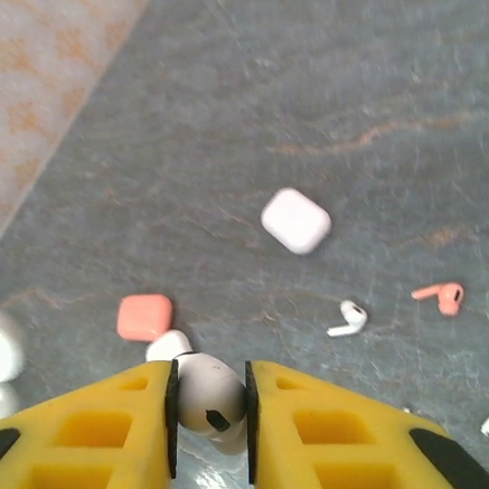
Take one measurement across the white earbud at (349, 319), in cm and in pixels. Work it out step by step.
Real span ≈ 2.5 cm
Edge pixels: (342, 334), (357, 305)
Span in the image = √((357 - 342)² + (334 - 305)²) = 33 px
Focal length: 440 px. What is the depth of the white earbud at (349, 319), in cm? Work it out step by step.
Distance = focal length × real span / span in the image = 440 × 2.5 / 33 = 33.3 cm
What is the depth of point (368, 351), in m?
0.318
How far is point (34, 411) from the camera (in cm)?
6.8
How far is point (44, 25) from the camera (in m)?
0.678
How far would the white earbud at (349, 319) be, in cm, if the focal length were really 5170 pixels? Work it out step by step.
Distance = focal length × real span / span in the image = 5170 × 2.5 / 33 = 391.7 cm
